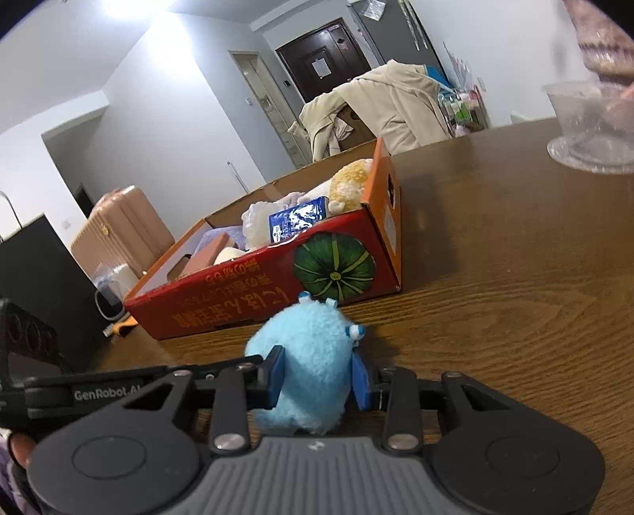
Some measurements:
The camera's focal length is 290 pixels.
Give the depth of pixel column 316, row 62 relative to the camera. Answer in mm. I'd say 3541 mm.
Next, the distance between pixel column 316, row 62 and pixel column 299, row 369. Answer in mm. The distance is about 4856 mm.
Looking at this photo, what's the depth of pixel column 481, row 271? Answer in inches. 7.2 in or so.
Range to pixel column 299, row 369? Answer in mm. Approximately 125 mm.
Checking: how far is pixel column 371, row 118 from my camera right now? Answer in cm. Around 88.6 cm.
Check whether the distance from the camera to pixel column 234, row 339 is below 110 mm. no
